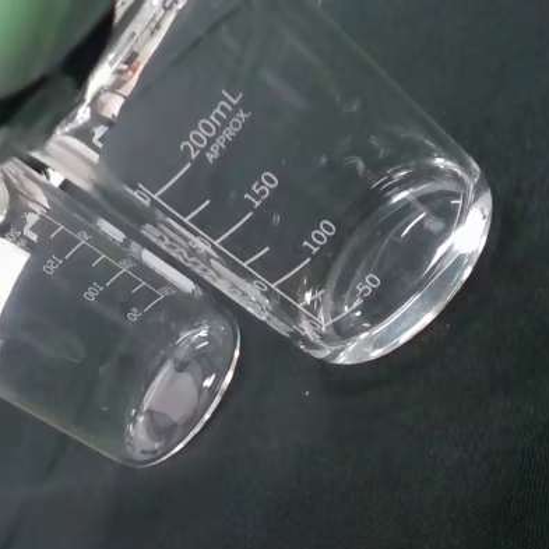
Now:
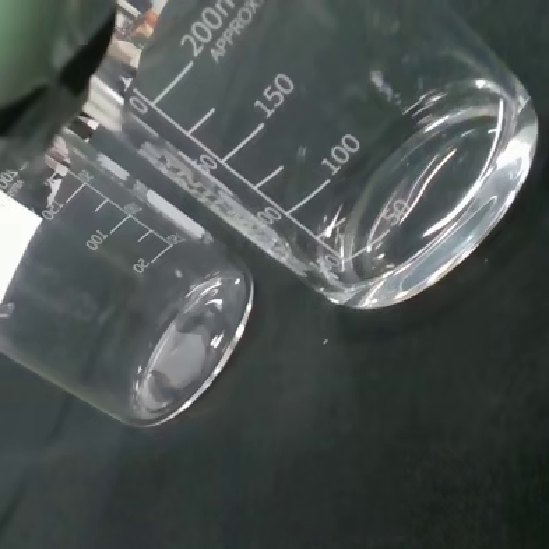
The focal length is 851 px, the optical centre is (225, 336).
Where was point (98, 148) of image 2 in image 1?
[98, 214]
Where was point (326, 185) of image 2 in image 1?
[306, 262]
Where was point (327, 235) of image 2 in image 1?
[308, 302]
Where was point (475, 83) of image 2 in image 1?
[436, 161]
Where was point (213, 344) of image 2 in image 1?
[205, 385]
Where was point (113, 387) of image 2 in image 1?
[107, 428]
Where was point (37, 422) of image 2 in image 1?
[33, 457]
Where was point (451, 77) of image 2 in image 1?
[415, 156]
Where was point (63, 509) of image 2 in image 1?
[62, 543]
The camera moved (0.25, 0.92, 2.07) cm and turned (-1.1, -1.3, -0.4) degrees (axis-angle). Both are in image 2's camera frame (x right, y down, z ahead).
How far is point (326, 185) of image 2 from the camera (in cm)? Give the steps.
Same point in image 1: (306, 262)
Lens distortion: small
Without the rotation = (306, 262) rotated by (1.1, 1.3, 0.4) degrees = (326, 246)
Shift in y = 246 - 185 = 61 px
Pixels from centre = 246 - 336 = -90 px
Depth = (focal length * move down - pixels from centre * move ahead) / shift = (851 * 0.92 - (-90) * 2.07) / 61 = (782.92 - (-186.3)) / 61 = 969.22 / 61 = 15.9 cm
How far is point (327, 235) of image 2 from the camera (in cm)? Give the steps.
Same point in image 1: (308, 302)
Lens distortion: small
Without the rotation = (308, 302) rotated by (1.1, 1.3, 0.4) degrees = (328, 286)
Shift in y = 286 - 235 = 51 px
Pixels from centre = 286 - 336 = -50 px
Depth = (focal length * move down - pixels from centre * move ahead) / shift = (851 * 0.92 - (-50) * 2.07) / 51 = (782.92 - (-103.5)) / 51 = 886.42 / 51 = 17.4 cm
